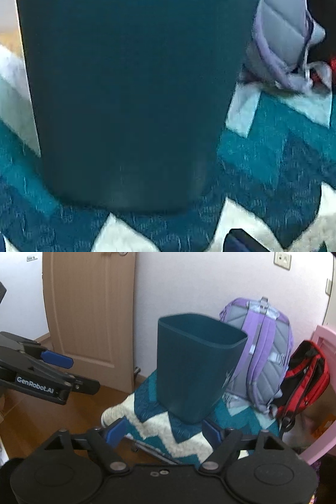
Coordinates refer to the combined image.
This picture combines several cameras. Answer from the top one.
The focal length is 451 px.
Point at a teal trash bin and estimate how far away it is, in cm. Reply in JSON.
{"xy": [132, 65], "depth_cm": 37.6}
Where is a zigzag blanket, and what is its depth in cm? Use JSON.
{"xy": [180, 251], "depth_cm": 50.3}
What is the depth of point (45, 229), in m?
0.507
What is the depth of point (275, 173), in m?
0.584
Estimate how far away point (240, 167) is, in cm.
58.9
